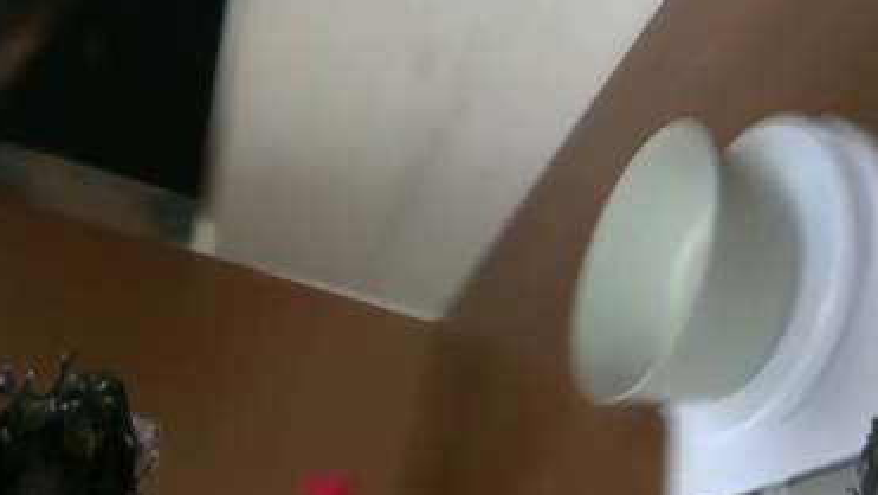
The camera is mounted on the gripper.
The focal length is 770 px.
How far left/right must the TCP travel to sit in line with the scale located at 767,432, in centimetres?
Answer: 9.9 right
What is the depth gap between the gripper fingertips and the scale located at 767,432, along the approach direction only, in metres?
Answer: 0.152
